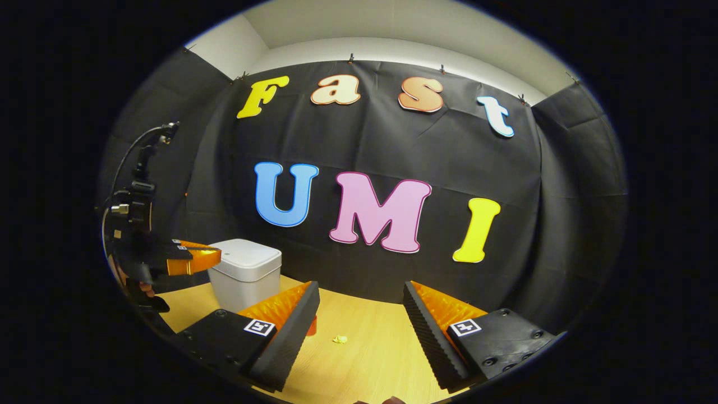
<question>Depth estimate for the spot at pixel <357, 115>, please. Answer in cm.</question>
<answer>75.7 cm</answer>
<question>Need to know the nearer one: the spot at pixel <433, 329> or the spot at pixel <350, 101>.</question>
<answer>the spot at pixel <433, 329></answer>
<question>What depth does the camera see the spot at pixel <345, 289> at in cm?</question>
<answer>83.2 cm</answer>
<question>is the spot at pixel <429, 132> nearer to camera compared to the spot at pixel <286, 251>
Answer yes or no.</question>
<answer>yes</answer>
